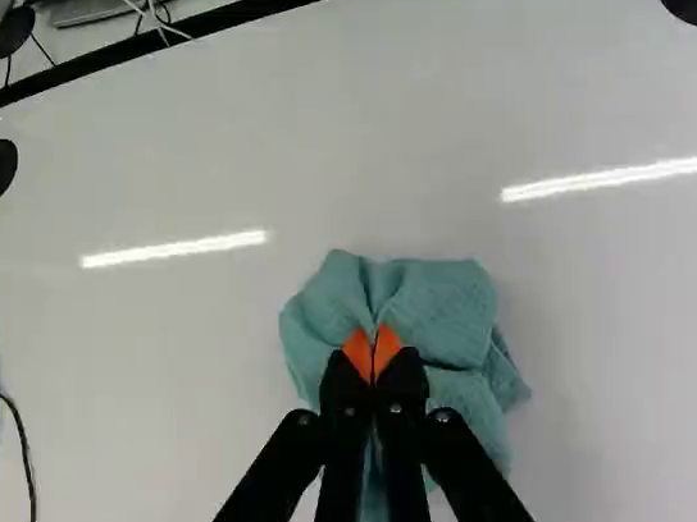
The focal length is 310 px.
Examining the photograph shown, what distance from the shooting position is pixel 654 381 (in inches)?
8.31

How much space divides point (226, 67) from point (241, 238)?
0.676ft

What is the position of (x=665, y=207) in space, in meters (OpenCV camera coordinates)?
(0.265, -0.045, 0.238)

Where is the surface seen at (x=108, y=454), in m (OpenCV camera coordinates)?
(-0.235, 0.191, 0.297)

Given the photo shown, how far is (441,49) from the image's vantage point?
318 mm

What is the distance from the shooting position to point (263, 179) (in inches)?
12.97

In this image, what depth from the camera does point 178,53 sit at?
15.55 inches

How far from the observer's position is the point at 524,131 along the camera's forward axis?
0.919ft

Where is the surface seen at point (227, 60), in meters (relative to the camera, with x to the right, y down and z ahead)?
(-0.136, -0.226, 0.376)

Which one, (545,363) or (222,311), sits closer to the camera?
(545,363)

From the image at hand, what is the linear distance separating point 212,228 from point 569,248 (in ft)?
1.109

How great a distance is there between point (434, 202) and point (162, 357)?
305 millimetres

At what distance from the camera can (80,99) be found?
1.365ft

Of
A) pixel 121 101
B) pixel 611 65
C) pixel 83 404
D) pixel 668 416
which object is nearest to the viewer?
pixel 668 416

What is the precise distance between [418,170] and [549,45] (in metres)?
0.175

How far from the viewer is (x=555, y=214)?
25.7 centimetres

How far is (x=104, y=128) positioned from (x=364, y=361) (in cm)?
43.7

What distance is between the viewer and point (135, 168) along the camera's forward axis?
0.371m

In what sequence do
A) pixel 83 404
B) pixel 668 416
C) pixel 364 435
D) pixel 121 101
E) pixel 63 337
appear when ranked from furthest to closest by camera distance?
1. pixel 121 101
2. pixel 63 337
3. pixel 83 404
4. pixel 668 416
5. pixel 364 435

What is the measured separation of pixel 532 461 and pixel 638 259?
18.6 cm

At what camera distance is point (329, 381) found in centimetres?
13.3

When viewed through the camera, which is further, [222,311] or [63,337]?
[63,337]
